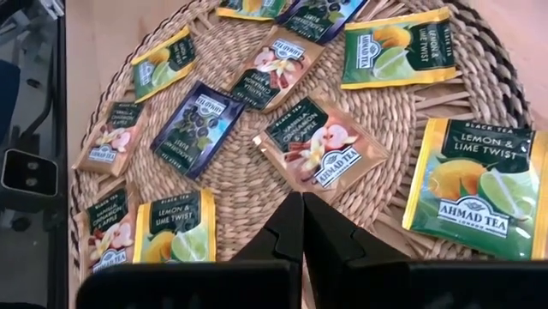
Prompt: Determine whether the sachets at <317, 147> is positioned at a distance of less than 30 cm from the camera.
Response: Yes.

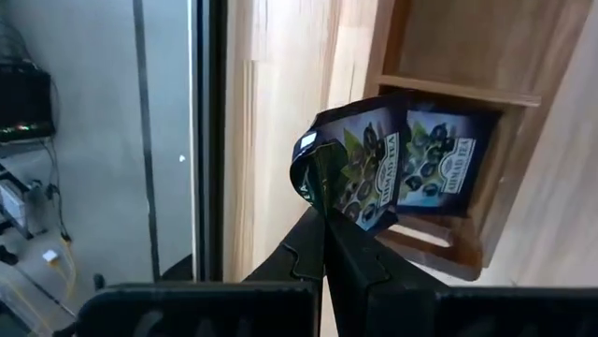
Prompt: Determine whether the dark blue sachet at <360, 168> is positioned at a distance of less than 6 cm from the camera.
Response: No.

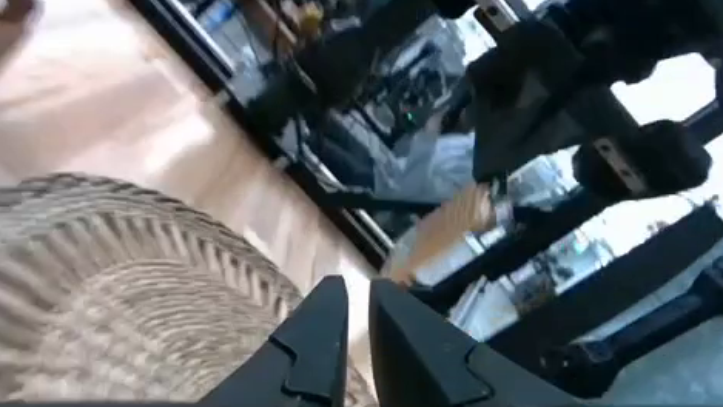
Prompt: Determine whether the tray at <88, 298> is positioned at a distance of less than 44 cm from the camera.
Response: Yes.

